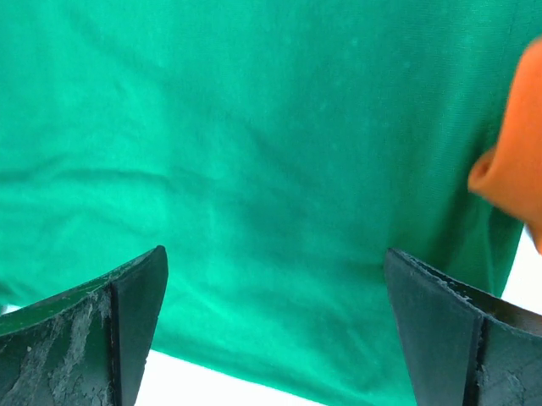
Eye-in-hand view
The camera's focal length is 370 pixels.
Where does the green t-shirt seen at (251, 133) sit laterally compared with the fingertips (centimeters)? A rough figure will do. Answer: 1 cm left.
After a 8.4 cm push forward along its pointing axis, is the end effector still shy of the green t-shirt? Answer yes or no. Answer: No.
